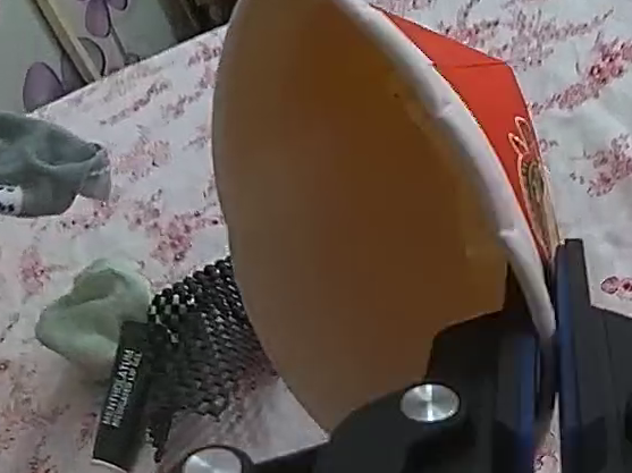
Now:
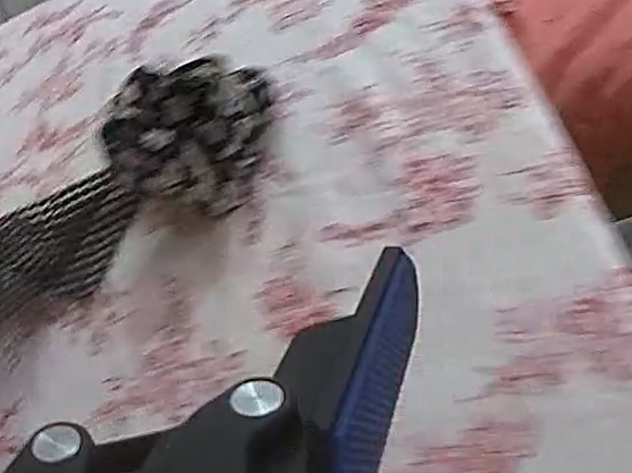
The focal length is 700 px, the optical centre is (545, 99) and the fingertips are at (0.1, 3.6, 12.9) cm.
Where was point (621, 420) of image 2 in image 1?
out of view
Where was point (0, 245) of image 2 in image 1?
[210, 295]
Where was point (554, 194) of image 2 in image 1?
out of view
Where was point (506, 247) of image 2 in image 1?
out of view
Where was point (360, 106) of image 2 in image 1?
[616, 157]
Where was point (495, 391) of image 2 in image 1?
out of view
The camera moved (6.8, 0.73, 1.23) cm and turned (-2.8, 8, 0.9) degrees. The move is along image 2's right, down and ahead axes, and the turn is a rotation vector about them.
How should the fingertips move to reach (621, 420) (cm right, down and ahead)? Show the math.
Match in image 1: out of view, so can't triangulate
Depth by eye ≈ 17.4 cm
Right of the camera ≈ 2.0 cm
Down from the camera ≈ 8.7 cm
From the fingertips = (right, down, depth) - fingertips = (2.0, 8.7, 17.4) - (0.1, 3.6, 12.9) = (1.9, 5.1, 4.5) cm
Between the fingers? no
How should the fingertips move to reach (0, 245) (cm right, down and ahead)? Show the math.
Match in image 1: (210, 295)
Lens distortion: too large to triangulate
Depth by eye ≈ 23.7 cm
Right of the camera ≈ -24.4 cm
Down from the camera ≈ 6.5 cm
From the fingertips = (right, down, depth) - fingertips = (-24.4, 6.5, 23.7) - (0.1, 3.6, 12.9) = (-24.5, 2.9, 10.8) cm
Between the fingers? no
